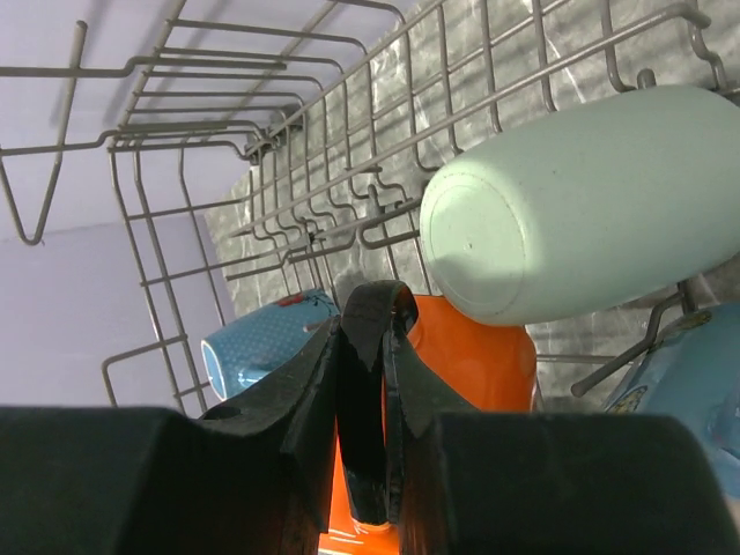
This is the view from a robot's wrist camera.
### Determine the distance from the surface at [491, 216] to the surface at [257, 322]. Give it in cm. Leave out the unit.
27.9

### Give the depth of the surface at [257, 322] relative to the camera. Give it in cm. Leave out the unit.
36.4

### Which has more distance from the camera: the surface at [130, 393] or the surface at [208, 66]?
surface at [130, 393]

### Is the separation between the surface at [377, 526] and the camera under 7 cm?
Nope.

